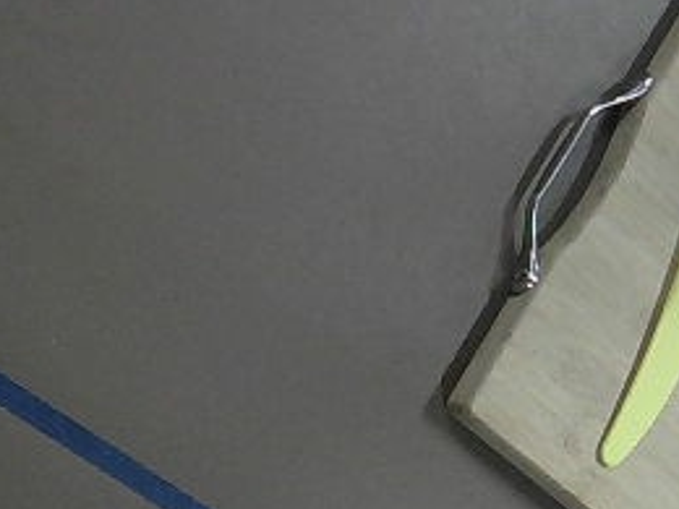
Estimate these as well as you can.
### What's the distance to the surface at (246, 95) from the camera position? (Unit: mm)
Around 473 millimetres

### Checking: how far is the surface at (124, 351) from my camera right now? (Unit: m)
Around 0.44 metres

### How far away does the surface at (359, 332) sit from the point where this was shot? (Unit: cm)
Around 49 centimetres

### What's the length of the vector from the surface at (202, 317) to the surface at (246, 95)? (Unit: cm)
Around 9 centimetres

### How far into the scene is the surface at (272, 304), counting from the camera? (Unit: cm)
Around 47 centimetres

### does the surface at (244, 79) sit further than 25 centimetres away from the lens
Yes

